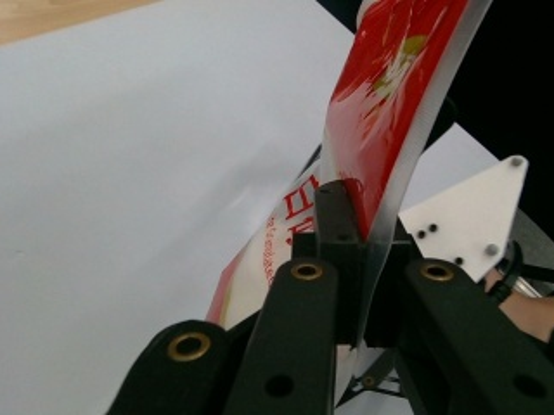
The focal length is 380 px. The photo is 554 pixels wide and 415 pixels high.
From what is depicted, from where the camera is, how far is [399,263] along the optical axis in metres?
0.081

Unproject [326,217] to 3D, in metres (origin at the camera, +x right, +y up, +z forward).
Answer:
(0.013, -0.002, 0.093)

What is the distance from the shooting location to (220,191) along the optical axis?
13.69 inches

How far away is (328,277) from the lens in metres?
0.072

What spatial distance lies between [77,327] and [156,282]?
57mm

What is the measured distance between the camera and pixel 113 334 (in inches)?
10.32

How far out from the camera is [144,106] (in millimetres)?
363

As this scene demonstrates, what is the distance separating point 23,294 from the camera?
10.10 inches

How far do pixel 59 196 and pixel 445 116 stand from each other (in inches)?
11.53

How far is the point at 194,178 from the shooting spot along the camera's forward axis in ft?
1.129

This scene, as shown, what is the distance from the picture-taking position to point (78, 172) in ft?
1.018

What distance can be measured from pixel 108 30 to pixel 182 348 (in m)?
0.418

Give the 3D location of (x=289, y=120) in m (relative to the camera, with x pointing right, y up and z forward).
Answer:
(0.016, 0.099, 0.424)

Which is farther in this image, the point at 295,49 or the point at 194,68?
the point at 295,49

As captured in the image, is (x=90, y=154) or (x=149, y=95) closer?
(x=90, y=154)

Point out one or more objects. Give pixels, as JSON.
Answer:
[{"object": "red film", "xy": [393, 95]}]

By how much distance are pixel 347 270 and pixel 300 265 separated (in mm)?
12

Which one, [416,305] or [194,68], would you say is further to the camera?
[194,68]
